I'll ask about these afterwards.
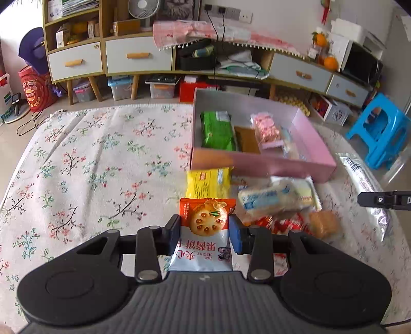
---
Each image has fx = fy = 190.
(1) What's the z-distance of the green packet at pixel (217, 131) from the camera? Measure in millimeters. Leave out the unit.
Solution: 274
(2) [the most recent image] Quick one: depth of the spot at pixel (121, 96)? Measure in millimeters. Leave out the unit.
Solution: 1023
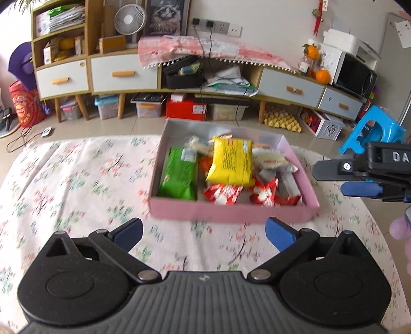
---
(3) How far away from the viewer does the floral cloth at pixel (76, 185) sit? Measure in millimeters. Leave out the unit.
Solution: 266
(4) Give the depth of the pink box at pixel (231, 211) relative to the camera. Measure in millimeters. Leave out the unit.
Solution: 243
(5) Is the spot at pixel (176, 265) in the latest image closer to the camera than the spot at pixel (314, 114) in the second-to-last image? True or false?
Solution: true
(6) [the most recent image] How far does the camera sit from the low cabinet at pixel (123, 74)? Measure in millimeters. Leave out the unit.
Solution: 813
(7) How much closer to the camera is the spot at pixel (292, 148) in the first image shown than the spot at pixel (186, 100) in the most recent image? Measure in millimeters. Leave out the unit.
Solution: 689
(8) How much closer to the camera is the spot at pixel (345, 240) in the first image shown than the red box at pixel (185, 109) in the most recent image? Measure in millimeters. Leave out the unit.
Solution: 795
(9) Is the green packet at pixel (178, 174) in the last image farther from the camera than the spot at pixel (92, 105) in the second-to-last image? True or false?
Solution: false
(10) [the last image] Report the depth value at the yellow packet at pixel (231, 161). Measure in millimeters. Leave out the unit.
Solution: 250
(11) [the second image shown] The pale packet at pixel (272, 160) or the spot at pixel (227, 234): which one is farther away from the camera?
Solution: pale packet at pixel (272, 160)
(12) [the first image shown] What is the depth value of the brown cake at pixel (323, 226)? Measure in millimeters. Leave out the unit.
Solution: 220
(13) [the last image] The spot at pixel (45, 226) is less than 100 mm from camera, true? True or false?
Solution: false
